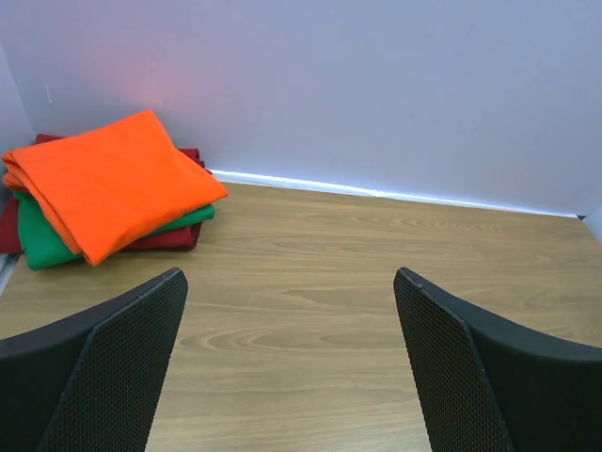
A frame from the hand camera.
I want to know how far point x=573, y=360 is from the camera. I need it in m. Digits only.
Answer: 0.06
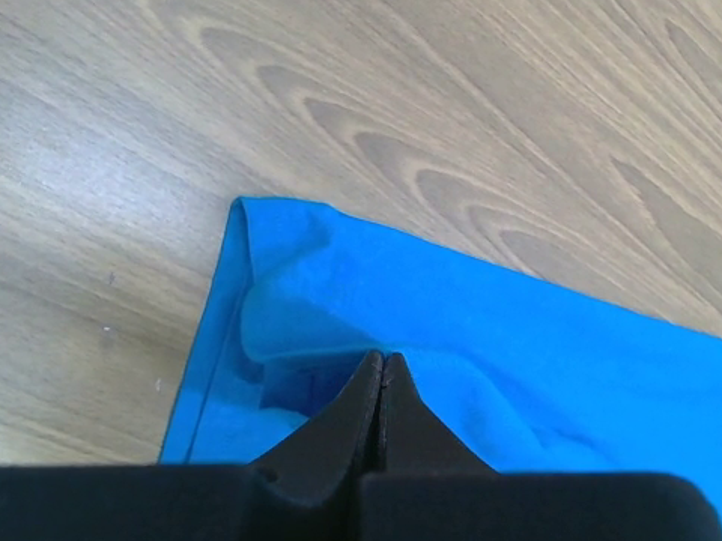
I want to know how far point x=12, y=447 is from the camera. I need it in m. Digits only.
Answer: 0.23
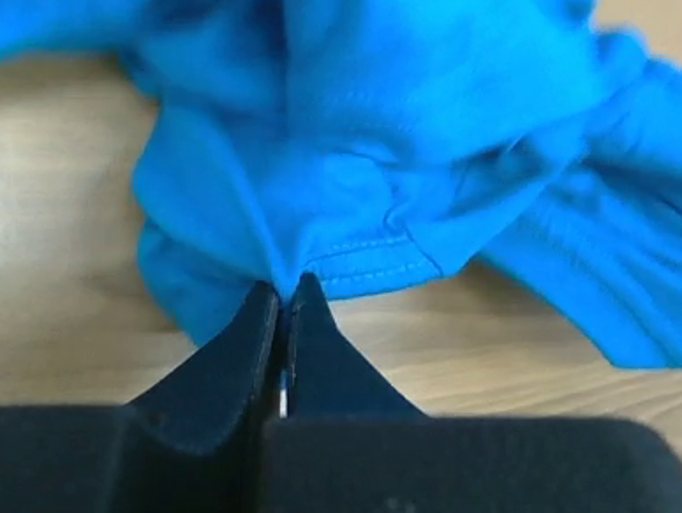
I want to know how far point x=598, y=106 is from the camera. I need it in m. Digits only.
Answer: 0.19
